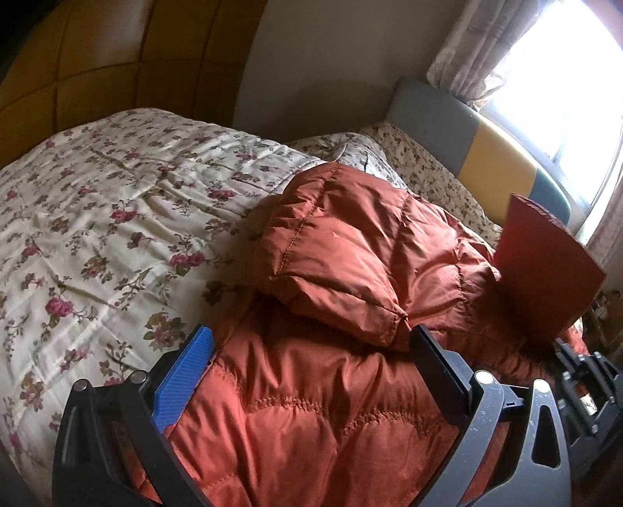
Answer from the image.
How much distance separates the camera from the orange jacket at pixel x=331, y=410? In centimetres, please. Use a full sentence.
The camera's distance to the orange jacket at pixel x=331, y=410 comes out to 10.3 cm.
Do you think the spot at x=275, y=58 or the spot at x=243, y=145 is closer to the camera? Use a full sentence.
Out of the spot at x=275, y=58 and the spot at x=243, y=145, closest to the camera is the spot at x=243, y=145.
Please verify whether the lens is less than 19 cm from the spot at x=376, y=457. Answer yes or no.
yes
